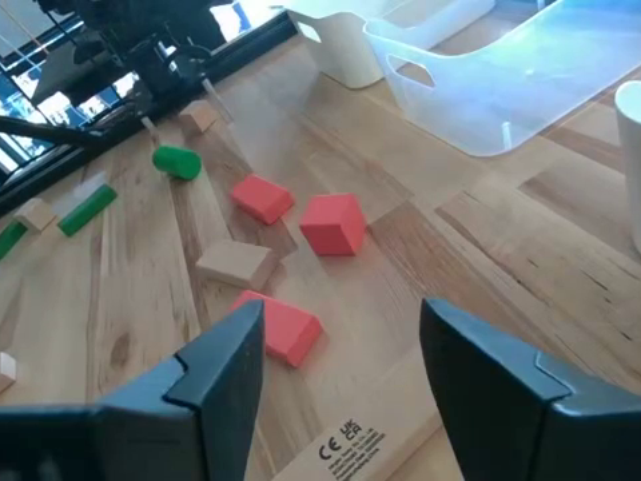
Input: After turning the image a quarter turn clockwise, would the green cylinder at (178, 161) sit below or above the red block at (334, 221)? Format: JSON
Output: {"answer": "above"}
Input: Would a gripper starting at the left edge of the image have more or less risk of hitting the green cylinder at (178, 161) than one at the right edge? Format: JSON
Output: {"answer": "more"}
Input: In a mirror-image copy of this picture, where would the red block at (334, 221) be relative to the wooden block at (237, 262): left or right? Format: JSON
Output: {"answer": "left"}
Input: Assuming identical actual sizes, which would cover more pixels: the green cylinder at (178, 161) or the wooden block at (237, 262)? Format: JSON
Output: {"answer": "the wooden block"}
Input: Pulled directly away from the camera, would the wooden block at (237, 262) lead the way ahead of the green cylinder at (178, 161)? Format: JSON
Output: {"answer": "no"}
